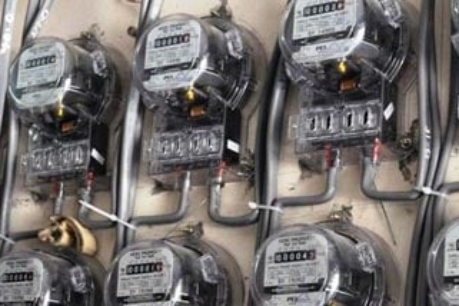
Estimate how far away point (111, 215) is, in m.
1.918
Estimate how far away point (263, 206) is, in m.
1.751
